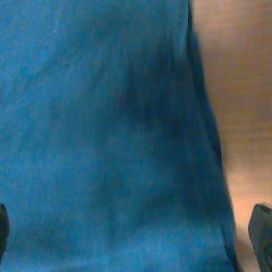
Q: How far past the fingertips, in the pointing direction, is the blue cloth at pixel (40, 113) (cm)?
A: 10.4 cm
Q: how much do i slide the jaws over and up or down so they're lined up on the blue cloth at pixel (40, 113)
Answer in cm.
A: 6.7 cm left, 0.9 cm up
